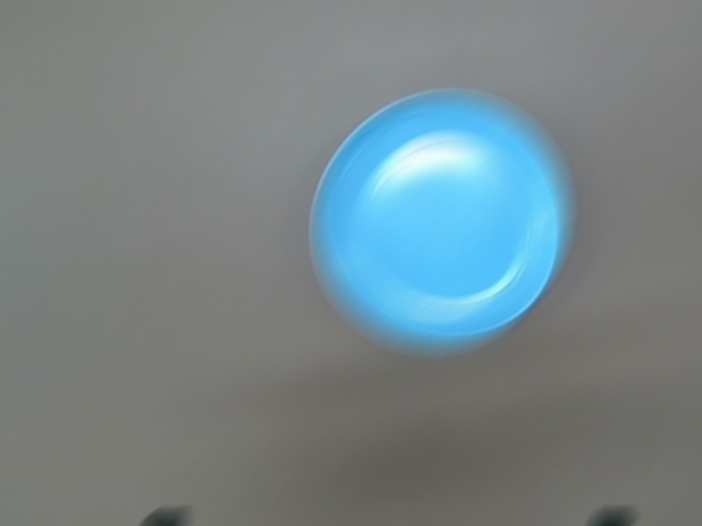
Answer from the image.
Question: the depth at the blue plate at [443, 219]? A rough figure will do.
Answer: around 22 inches

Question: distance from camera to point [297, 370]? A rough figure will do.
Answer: around 23 inches

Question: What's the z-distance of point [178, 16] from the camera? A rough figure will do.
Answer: around 23 inches

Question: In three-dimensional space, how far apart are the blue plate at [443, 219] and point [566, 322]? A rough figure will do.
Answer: around 5 inches

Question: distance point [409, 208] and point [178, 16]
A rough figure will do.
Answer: around 10 inches

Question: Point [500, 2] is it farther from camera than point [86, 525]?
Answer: no

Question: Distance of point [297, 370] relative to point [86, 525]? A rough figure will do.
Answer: around 9 inches

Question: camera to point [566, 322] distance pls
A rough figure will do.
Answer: around 22 inches

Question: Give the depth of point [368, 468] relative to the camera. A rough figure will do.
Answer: around 23 inches

